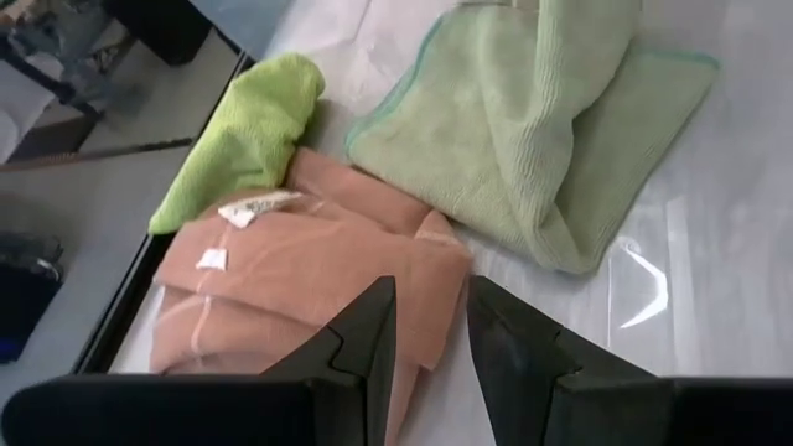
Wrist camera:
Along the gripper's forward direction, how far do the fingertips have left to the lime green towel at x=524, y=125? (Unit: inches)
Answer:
4.4 inches forward.
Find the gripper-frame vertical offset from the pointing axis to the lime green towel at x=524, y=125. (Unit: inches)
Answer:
Looks like 1.4 inches up.
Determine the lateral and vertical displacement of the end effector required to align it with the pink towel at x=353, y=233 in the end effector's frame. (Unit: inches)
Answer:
It's 1.4 inches left and 1.0 inches down in the gripper's frame.
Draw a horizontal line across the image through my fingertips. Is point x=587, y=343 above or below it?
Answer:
Point x=587, y=343 appears below the fingertips in the image.
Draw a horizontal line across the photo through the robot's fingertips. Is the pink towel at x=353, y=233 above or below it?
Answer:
The pink towel at x=353, y=233 appears above the robot's fingertips in the photo.
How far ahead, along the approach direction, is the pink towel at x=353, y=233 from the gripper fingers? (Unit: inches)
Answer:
About 4.4 inches.
